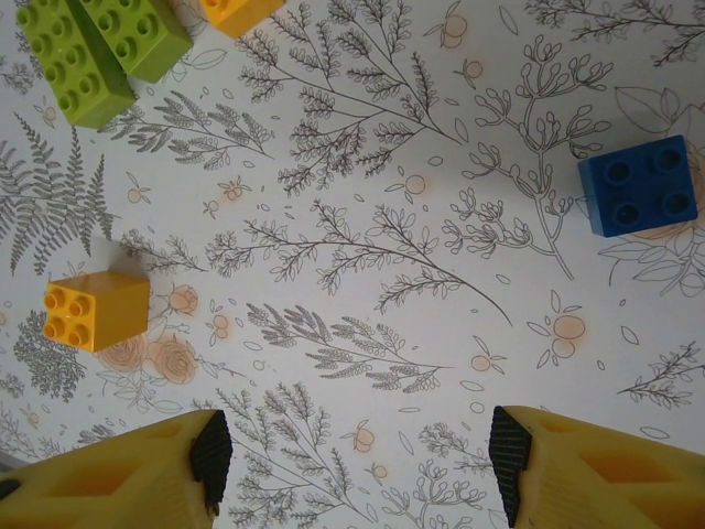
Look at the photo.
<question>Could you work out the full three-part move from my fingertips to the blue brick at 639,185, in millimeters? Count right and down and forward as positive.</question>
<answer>(104, -31, 85)</answer>
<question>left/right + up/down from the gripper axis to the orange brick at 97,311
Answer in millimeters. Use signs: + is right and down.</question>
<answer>(-131, 42)</answer>
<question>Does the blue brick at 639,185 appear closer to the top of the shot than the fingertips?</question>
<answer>yes</answer>
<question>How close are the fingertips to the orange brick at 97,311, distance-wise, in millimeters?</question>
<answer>181</answer>
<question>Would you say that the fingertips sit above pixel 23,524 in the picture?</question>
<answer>yes</answer>
